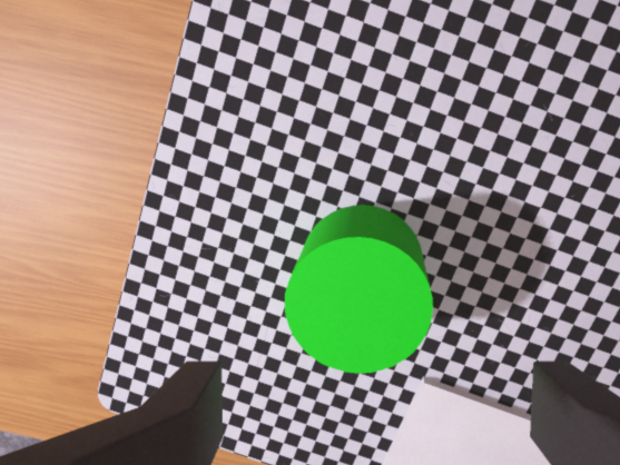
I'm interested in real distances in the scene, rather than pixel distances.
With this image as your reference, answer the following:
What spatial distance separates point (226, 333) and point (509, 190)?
0.167 meters

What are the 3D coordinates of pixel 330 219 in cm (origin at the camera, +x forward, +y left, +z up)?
(26.0, -1.0, 0.6)

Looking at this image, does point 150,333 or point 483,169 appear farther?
point 150,333

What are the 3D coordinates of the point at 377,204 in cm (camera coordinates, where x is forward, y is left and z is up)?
(27.0, -3.4, 1.4)

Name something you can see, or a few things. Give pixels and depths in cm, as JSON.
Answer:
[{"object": "tile", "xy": [460, 454], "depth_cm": 29.8}, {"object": "cylinder", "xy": [360, 290], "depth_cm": 22.6}]

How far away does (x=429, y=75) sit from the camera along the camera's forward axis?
249mm

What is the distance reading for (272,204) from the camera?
277mm

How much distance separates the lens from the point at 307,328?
0.767 feet

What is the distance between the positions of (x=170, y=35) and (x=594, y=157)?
208 millimetres

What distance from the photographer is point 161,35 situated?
262mm

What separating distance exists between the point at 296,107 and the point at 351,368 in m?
0.124

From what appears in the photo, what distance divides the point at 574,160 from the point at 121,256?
236 millimetres

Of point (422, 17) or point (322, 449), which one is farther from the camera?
point (322, 449)

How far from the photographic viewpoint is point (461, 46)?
24.4cm

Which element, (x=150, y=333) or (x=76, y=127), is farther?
(x=150, y=333)

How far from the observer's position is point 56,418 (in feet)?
1.100

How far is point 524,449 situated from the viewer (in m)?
0.293

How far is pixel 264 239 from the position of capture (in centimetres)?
28.3
